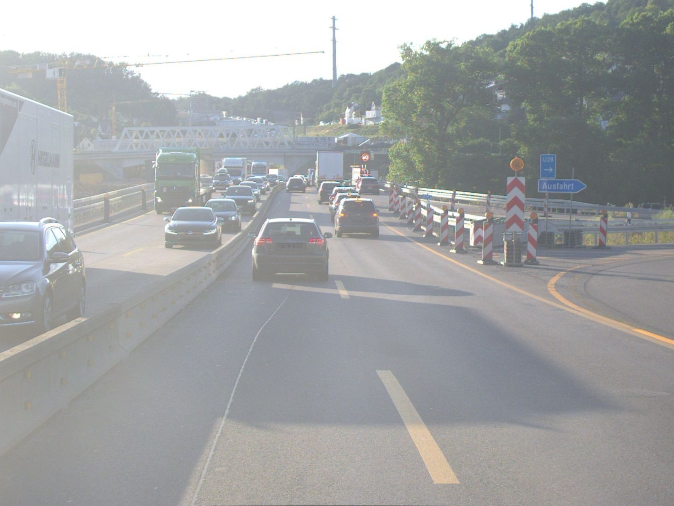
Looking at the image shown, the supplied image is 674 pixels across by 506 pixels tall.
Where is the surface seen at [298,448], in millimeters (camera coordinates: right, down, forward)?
(-261, 1329, 9868)

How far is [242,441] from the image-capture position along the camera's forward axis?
10.1 m

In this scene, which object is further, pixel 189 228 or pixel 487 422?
pixel 189 228

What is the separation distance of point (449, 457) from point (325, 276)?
2244 centimetres

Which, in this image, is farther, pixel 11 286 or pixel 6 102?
pixel 6 102

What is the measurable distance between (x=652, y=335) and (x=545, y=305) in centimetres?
637

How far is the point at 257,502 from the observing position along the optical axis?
795 centimetres

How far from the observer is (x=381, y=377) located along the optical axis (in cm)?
1423

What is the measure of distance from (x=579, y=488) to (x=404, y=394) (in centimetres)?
457

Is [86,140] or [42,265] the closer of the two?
[42,265]

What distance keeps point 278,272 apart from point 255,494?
23.1 m

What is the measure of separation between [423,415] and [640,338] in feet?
26.6

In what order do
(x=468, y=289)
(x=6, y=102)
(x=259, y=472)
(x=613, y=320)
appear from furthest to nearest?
(x=468, y=289) → (x=6, y=102) → (x=613, y=320) → (x=259, y=472)

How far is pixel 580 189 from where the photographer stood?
179 feet

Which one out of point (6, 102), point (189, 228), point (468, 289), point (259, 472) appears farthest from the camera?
point (189, 228)

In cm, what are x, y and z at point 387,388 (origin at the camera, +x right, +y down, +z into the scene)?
(47, 125, 1349)

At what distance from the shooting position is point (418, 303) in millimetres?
25839

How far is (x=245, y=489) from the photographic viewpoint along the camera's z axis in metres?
8.30

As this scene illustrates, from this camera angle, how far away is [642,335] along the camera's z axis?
19.7m

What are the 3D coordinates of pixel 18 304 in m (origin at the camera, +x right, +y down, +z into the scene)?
(-3.94, 0.64, 17.80)

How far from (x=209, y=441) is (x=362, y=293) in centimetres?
1847

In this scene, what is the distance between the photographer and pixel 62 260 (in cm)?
1899

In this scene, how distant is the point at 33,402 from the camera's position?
32.9 ft
